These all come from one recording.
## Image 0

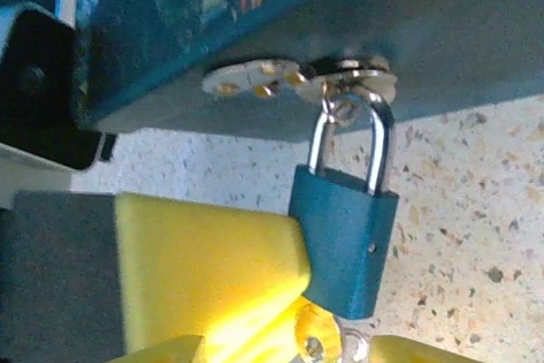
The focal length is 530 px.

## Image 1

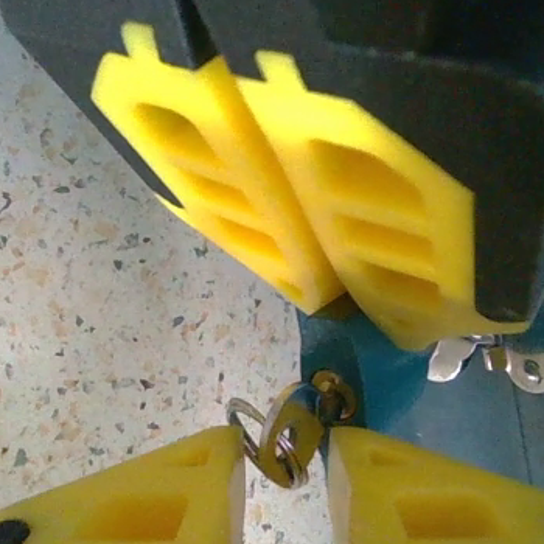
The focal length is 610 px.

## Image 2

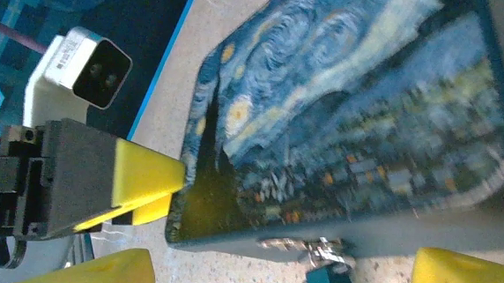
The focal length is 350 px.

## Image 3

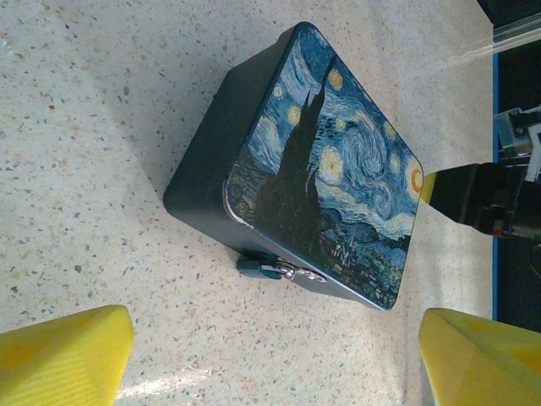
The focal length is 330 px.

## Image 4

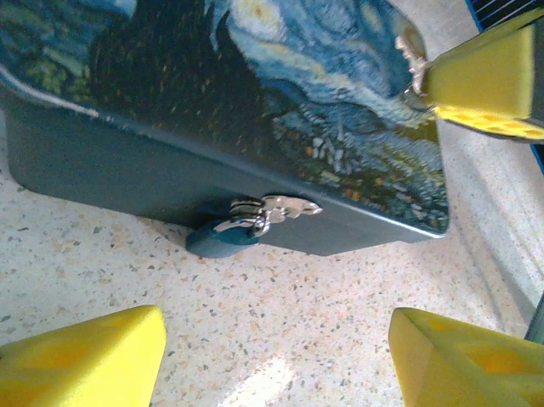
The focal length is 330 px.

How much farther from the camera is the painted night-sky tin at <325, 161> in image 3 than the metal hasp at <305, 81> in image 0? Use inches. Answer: 4.0 inches
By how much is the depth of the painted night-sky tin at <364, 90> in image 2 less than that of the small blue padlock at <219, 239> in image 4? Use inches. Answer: 1.2 inches
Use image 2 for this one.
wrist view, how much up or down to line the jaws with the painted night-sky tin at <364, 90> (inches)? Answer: Up by 1.5 inches
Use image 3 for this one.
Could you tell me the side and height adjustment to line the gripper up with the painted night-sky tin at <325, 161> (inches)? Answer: Right by 1.2 inches, up by 0.2 inches
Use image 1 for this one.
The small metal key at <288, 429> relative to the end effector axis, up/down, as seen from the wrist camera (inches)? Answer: Up by 0.3 inches
